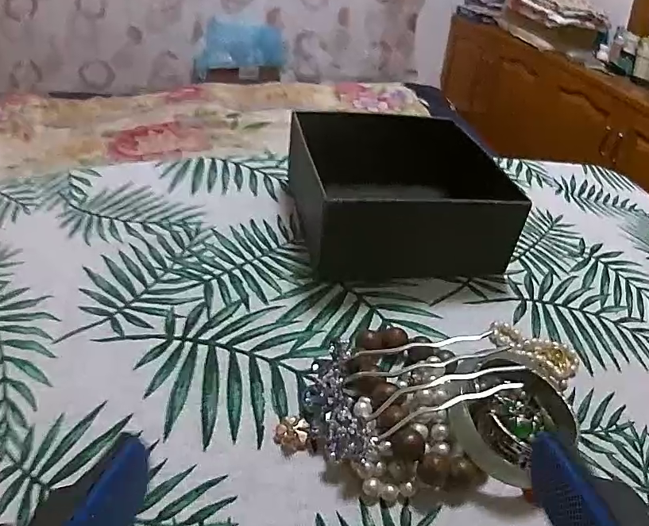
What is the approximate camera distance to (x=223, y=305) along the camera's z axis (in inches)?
10.26

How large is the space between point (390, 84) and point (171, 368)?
1492 millimetres

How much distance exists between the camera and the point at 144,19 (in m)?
1.77

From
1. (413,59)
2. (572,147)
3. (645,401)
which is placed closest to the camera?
(645,401)

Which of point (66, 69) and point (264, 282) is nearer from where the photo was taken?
point (264, 282)

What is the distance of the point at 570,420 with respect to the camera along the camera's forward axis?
198 millimetres

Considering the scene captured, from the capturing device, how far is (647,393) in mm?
235

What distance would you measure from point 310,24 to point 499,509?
2.14m

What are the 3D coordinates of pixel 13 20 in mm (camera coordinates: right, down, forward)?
(-1297, -1041, 1559)

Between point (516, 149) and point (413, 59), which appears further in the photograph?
point (413, 59)

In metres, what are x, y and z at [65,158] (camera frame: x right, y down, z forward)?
(-0.601, -0.252, 1.009)

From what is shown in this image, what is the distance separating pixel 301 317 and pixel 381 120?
0.577 feet

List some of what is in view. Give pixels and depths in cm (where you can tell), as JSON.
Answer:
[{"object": "wooden sideboard", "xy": [620, 132], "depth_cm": 129.6}, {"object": "open black box", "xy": [405, 196]}]

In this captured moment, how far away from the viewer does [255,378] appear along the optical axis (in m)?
0.23

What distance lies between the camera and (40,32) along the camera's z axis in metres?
1.63

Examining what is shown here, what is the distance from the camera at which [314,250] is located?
0.28m

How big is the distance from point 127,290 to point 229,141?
0.92 metres

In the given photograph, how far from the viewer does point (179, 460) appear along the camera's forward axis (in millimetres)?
186
